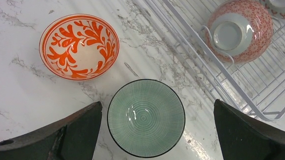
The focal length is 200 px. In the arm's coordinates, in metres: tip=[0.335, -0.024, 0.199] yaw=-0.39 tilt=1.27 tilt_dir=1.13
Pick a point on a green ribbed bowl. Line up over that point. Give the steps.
Green ribbed bowl: pixel (145, 118)
Going straight down, the gripper lands at: (141, 134)
Error right in the image ≈ 0.006 m
Error up in the image ≈ 0.026 m
Image right, in the arm's axes = (cos(yaw), sin(yaw)) = (cos(-0.39), sin(-0.39)) = (0.925, -0.380)
Image up, in the arm's axes = (-sin(yaw), cos(yaw)) = (0.380, 0.925)
Move = error right * image right + error up * image up = 0.006 * (0.925, -0.380) + 0.026 * (0.380, 0.925) = (0.015, 0.022) m
Target = tip + move = (0.335, -0.024) + (0.015, 0.022) = (0.350, -0.002) m
Length of the move = sqrt(0.015^2 + 0.022^2) = 0.027 m
Lined up already (within 0.02 m)? 0.027 >= 0.02, so no
